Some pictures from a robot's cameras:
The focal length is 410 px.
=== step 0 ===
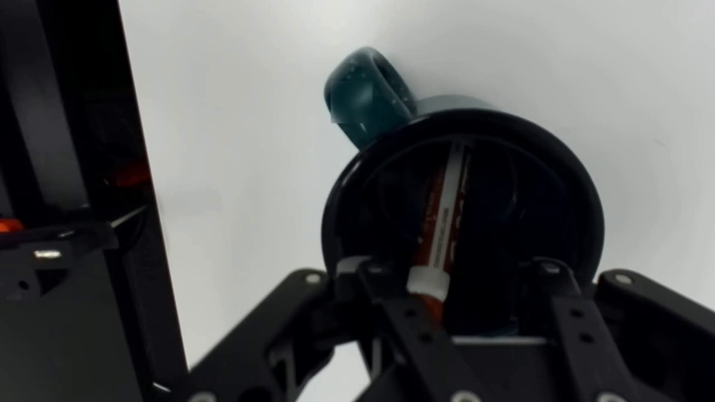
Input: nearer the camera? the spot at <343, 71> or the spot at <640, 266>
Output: the spot at <343, 71>
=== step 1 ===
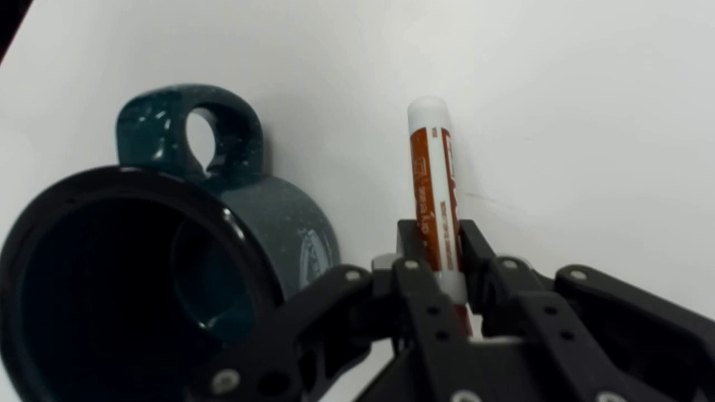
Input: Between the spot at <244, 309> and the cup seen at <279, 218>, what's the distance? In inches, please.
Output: ~3 inches
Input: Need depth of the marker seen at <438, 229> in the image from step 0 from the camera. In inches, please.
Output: ~6 inches
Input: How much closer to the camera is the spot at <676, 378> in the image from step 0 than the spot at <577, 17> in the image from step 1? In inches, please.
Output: 3 inches
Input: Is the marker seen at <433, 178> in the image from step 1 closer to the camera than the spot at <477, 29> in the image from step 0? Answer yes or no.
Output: yes
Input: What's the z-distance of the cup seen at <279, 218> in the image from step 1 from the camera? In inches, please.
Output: ~6 inches
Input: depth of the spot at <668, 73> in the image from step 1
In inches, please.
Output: ~7 inches
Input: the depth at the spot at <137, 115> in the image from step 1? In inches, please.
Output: ~5 inches
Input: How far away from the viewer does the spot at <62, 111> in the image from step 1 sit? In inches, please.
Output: ~9 inches
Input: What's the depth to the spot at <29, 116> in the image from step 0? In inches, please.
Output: ~10 inches
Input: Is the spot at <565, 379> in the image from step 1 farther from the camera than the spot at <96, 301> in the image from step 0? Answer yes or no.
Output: no
